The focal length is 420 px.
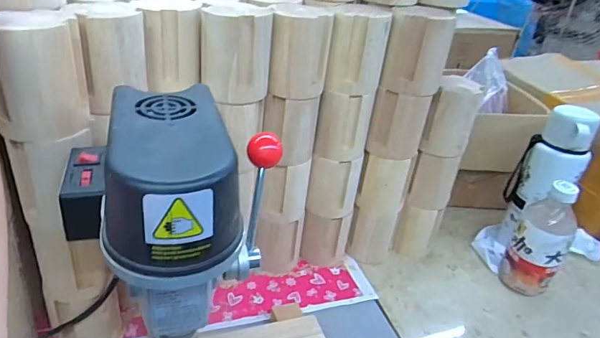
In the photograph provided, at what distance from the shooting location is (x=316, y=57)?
1.631 feet

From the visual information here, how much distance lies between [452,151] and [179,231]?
19.13 inches

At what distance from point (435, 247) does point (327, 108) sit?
0.342 meters

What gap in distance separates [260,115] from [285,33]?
0.111 metres

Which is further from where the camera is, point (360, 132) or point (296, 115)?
point (360, 132)

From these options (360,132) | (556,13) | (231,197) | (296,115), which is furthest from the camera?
(556,13)

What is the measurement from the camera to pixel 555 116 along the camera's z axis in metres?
0.668

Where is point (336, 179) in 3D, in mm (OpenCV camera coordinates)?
(49, 14, 604)

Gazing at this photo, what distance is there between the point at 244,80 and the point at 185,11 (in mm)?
98

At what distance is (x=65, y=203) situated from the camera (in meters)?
0.304

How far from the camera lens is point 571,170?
660 mm

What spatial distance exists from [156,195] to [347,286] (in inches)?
19.13

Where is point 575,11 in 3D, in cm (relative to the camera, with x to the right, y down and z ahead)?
(84.2, -49.0, 135.9)

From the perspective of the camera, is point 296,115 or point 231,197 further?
point 296,115

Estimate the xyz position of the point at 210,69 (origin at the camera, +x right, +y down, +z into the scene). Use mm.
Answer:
(-102, -113, 459)

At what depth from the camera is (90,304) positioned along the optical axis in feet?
1.504

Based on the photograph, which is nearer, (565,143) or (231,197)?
(231,197)

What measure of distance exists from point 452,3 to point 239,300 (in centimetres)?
50.6

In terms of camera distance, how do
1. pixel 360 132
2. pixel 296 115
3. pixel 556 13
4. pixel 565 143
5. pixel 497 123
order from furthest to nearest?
1. pixel 556 13
2. pixel 497 123
3. pixel 565 143
4. pixel 360 132
5. pixel 296 115

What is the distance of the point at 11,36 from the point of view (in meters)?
0.297

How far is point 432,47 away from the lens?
51.7 centimetres

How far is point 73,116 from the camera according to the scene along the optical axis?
0.362 meters

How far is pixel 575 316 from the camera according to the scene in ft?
2.176
